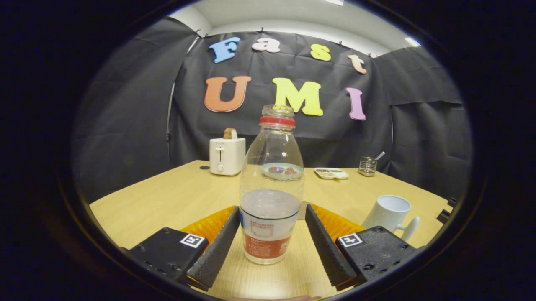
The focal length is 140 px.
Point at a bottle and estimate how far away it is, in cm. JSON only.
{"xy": [272, 174], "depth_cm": 10.7}
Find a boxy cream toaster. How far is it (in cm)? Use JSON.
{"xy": [228, 146], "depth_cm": 49.4}
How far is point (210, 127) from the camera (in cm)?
75.3
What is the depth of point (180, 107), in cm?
70.3
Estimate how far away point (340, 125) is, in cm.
80.8
